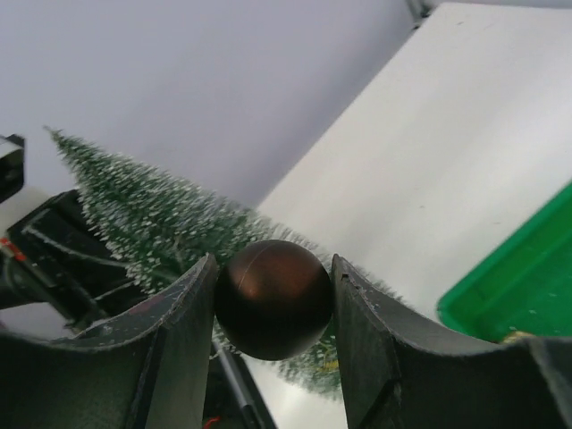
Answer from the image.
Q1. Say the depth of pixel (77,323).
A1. I'd say 27.4 cm.

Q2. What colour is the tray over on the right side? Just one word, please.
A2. Green

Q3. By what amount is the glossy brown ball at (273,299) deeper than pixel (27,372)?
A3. The glossy brown ball at (273,299) sits 8.8 cm further back.

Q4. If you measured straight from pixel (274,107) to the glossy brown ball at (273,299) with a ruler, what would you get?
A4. The distance is about 62.3 cm.

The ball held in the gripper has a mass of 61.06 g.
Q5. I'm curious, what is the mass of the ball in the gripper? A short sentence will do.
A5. The ball has a mass of 61.06 g.

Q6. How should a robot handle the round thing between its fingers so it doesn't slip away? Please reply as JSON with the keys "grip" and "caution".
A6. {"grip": "hold it evenly on opposite sides, across its widest part", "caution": "its smooth, rounded surface could slip or roll, so move slowly and release it gently"}

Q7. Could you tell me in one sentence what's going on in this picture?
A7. A gripper with dark fingers is holding a shiny dark brown ball above a white surface, with a speckled green panel behind it and part of a green tray on the right.

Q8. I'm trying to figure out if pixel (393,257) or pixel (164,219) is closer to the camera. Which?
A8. That's pixel (164,219).

